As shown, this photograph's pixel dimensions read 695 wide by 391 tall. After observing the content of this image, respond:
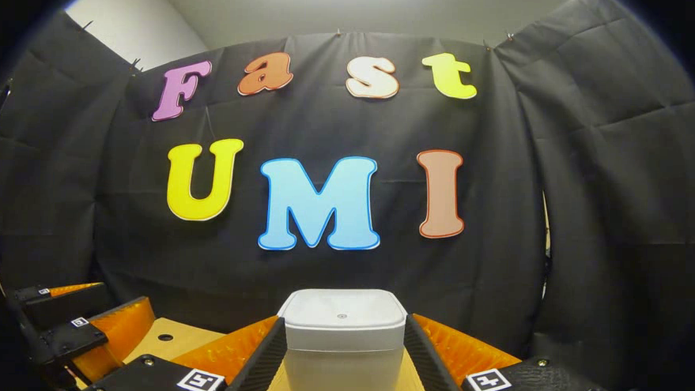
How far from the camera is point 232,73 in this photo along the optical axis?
2.728ft

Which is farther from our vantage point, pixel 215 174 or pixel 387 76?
pixel 387 76

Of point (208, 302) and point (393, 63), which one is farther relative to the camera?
point (393, 63)

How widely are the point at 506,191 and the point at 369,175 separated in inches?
17.94

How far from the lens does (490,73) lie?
2.636 feet

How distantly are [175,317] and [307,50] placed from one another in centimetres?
129.7

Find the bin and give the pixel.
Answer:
[344, 353]

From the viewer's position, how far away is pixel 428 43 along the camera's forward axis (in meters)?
0.87

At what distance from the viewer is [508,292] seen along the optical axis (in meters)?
0.64

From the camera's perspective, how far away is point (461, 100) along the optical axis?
78.7 cm

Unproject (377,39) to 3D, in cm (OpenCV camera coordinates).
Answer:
(12.8, -76.7, 88.3)

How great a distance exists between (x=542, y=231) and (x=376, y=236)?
0.54m

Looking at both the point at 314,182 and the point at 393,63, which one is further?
the point at 393,63

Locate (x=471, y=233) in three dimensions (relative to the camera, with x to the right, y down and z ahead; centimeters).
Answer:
(39.9, 13.3, 72.7)

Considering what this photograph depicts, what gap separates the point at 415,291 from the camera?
702mm

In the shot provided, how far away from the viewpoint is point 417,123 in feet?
2.50

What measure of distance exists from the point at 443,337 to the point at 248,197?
71.5 cm

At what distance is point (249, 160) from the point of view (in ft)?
2.46
